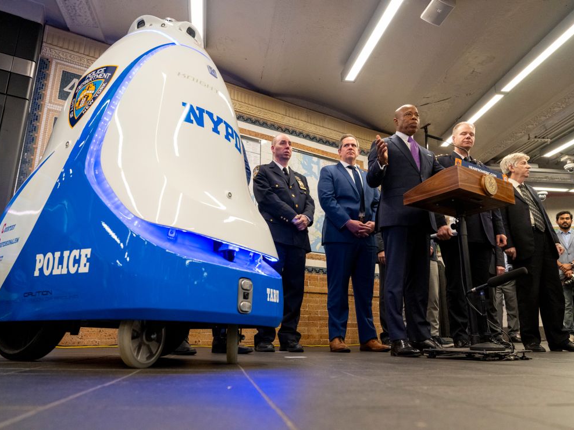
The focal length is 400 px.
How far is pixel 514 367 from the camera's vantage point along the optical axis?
1551 mm

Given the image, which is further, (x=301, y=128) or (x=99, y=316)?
(x=301, y=128)

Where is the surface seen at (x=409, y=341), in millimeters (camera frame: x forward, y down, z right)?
(2472, 775, 752)

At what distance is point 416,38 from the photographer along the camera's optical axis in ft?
15.4

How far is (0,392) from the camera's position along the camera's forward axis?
28.0 inches

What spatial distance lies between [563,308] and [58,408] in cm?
381

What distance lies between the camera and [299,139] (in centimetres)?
570

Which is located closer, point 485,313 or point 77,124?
point 77,124

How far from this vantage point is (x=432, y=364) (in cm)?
164

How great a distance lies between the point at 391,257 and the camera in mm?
2461

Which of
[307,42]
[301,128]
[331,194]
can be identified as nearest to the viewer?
[331,194]

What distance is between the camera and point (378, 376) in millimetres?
1080

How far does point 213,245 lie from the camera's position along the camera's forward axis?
133 cm

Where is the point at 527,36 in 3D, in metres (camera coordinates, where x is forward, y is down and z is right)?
(4.72, -2.09, 2.82)

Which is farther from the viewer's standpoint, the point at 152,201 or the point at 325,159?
the point at 325,159

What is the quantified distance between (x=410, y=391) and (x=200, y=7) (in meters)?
4.31

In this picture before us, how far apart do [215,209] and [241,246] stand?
0.15m

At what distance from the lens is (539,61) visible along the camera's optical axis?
16.3 ft

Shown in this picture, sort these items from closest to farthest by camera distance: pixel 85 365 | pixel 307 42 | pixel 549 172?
pixel 85 365 → pixel 307 42 → pixel 549 172

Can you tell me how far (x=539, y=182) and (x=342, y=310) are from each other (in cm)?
721

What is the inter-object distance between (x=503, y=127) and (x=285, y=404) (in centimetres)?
726

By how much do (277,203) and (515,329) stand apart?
13.9 ft

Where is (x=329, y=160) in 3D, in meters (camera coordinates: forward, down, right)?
(5.90, -0.80, 0.62)
